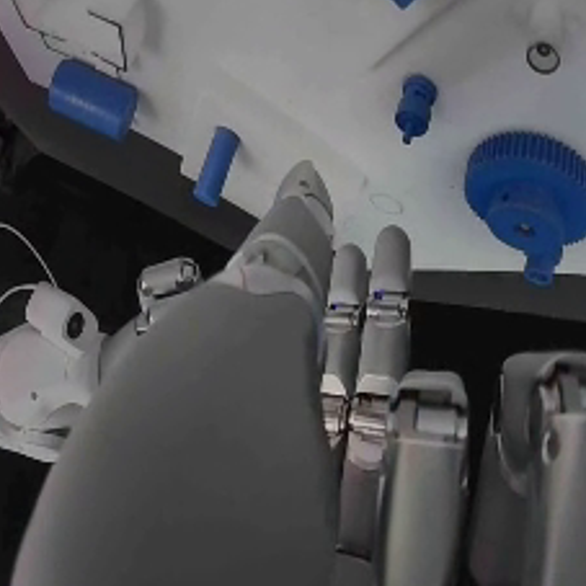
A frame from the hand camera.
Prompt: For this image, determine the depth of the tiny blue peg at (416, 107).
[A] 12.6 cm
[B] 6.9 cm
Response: A

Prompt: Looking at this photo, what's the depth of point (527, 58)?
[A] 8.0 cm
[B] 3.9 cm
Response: A

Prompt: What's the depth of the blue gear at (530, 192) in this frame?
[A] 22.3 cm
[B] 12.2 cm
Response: B

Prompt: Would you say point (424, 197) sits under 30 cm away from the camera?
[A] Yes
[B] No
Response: A

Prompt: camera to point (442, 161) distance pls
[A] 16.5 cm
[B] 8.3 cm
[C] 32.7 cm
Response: A

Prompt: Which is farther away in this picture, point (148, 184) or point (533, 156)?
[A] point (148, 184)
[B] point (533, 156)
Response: A

